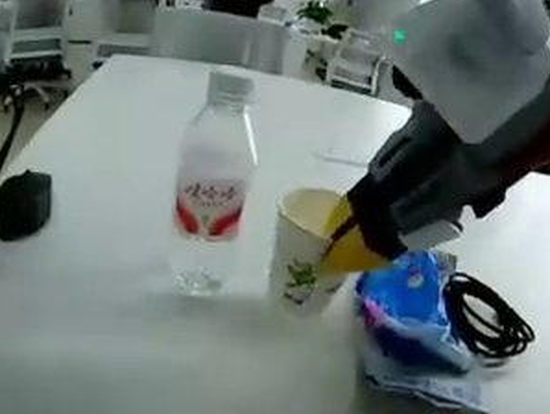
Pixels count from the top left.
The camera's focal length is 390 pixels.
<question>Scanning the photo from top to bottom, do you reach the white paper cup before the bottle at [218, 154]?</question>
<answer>no</answer>
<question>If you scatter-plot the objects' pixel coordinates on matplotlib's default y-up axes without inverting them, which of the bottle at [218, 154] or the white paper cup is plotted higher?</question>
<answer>the white paper cup</answer>
